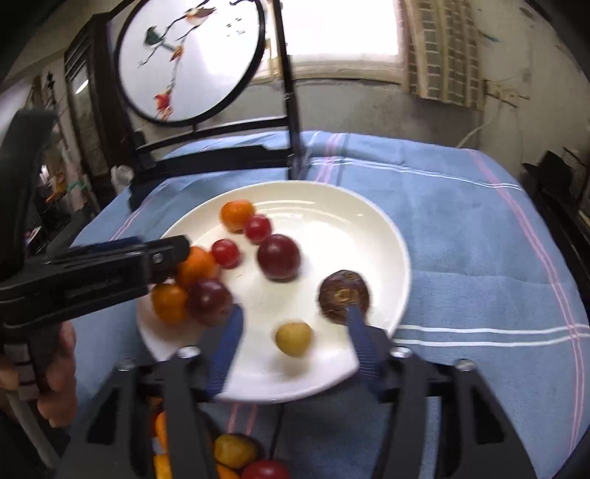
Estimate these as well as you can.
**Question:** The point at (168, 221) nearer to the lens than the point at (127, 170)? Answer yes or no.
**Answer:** Yes.

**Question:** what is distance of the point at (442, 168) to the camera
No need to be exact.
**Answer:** 0.35 metres or so.

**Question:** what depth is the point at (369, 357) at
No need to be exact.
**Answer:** It's roughly 0.08 metres from the lens.

